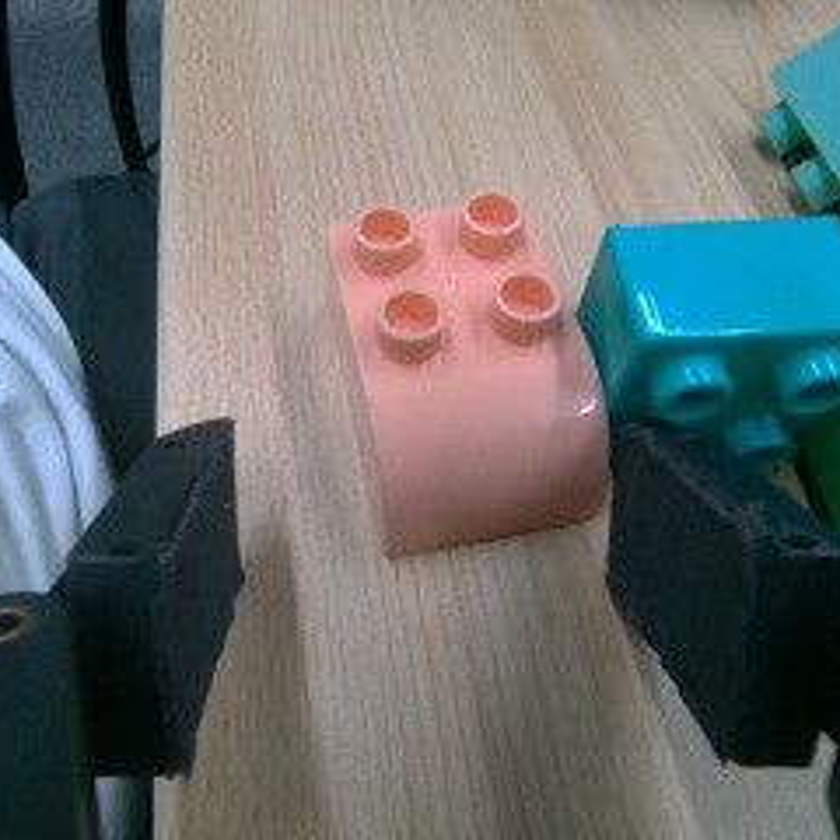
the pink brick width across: 1.2 inches
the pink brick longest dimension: 2.0 inches
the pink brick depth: 4.0 inches
